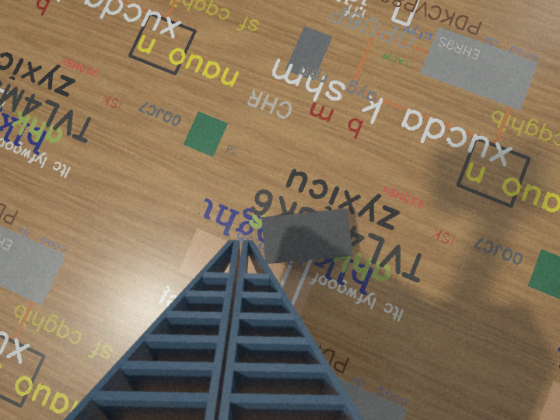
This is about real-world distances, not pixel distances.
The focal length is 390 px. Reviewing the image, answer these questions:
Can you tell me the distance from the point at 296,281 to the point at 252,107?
80 mm

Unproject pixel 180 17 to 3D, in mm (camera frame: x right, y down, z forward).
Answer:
(-46, -90, 182)

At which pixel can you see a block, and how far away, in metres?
(306, 236), 0.157 metres

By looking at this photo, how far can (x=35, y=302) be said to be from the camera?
0.17 metres

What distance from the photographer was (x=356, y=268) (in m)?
0.17

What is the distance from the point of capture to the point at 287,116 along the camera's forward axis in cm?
17.5

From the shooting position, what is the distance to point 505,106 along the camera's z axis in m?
0.17

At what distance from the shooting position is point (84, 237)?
17.3 centimetres

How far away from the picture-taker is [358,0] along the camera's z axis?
0.18 metres

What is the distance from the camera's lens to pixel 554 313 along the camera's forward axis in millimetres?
160

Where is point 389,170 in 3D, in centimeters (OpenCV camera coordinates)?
(4.8, -1.7, 17.0)

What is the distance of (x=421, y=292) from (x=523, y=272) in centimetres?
4.3

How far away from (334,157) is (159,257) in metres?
0.09

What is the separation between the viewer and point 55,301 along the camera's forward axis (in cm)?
17.0

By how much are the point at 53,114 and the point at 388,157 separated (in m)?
0.15
